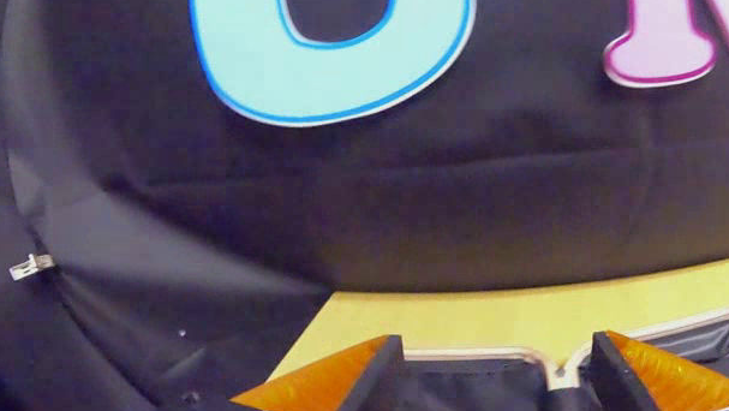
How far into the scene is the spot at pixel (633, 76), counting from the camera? 26.9 centimeters
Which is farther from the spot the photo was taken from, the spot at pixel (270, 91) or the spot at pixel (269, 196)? the spot at pixel (269, 196)
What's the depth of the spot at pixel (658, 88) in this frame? 26.7 centimeters
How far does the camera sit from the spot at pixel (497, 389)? 31.9 centimeters
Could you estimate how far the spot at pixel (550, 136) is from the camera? 33.1 centimeters
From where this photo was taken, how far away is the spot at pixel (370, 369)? 12.4 centimeters
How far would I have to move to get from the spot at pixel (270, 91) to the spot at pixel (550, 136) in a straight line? 28.8 centimeters
